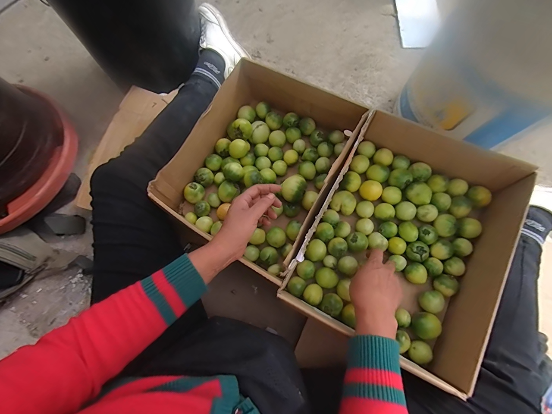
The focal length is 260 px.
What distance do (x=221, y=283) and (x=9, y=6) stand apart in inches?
41.48

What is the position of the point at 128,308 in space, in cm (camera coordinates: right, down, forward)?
(-17.8, 12.3, 31.7)

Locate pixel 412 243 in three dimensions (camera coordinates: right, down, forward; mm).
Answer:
(242, 65, 465)

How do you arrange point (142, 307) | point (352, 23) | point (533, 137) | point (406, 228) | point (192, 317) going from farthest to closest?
point (352, 23)
point (533, 137)
point (406, 228)
point (192, 317)
point (142, 307)

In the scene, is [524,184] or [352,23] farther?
[352,23]

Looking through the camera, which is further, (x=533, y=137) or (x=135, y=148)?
(x=533, y=137)

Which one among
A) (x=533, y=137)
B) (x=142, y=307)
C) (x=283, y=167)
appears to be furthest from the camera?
(x=533, y=137)

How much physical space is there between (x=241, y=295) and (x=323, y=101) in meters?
0.419

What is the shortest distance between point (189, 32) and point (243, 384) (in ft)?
2.207

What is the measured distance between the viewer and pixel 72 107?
0.722 metres

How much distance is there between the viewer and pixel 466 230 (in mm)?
456

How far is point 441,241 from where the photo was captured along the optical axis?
18.11 inches

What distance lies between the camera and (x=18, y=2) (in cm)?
79.2

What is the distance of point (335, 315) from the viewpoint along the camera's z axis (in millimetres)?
438

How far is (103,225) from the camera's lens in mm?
407

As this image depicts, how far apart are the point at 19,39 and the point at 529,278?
4.466ft

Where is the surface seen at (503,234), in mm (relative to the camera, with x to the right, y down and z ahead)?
(350, 42, 403)

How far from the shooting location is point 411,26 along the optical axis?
78.2 centimetres

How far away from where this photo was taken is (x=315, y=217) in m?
0.408

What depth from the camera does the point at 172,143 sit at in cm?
47.2

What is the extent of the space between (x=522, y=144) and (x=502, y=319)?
0.527 m

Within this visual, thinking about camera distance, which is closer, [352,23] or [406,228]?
[406,228]

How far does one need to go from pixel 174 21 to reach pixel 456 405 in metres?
0.811
